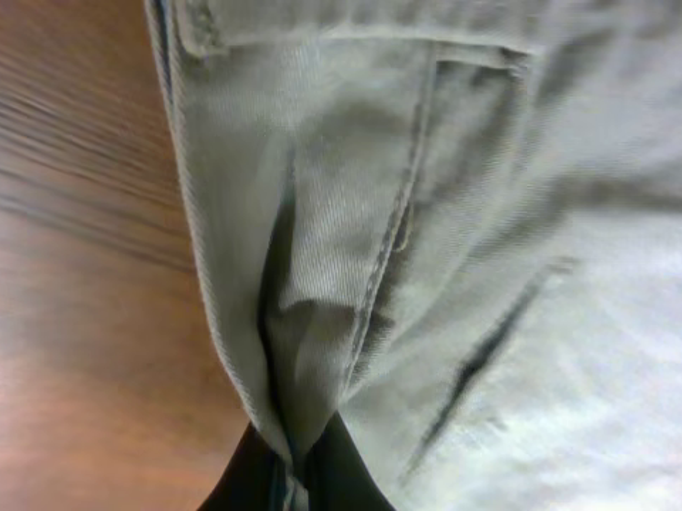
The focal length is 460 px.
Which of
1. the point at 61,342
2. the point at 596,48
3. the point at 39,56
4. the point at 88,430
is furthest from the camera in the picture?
the point at 88,430

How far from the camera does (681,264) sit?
0.167 meters

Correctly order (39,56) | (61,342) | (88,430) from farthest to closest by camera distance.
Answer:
(88,430), (61,342), (39,56)

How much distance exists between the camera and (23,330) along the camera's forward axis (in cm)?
14.7

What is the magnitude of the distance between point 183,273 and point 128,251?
1.8 cm

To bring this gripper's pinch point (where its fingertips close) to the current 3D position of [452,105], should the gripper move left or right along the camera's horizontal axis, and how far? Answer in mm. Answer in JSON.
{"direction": "right", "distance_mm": 39}

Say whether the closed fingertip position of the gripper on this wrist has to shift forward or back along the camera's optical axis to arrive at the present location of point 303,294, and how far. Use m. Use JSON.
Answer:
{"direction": "forward", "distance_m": 0.051}

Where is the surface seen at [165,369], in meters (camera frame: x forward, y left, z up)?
(0.164, 0.064, -0.042)

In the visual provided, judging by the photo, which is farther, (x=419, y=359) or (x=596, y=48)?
(x=419, y=359)

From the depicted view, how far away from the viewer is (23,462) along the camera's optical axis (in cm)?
17.7

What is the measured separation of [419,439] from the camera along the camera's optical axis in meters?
0.183

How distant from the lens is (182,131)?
0.389 ft

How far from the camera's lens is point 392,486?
19.3cm

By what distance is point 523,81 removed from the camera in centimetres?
13.0

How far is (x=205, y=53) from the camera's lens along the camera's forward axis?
11.3cm

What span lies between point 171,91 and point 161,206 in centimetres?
3.4

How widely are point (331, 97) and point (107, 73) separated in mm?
59

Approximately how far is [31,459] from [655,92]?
0.837 ft

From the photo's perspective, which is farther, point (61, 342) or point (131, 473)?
point (131, 473)

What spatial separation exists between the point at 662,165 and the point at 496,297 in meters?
0.064

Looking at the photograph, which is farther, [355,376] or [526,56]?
[355,376]

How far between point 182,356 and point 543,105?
5.56 inches

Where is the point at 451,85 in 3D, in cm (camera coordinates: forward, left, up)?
(12.8, -3.0, 4.6)

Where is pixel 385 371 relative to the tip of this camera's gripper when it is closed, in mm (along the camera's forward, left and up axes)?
(70, -24, -7)

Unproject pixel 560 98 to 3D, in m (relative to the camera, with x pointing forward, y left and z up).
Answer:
(0.134, -0.061, 0.044)

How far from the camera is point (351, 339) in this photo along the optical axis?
0.156 m

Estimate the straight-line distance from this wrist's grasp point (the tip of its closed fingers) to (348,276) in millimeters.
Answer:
59
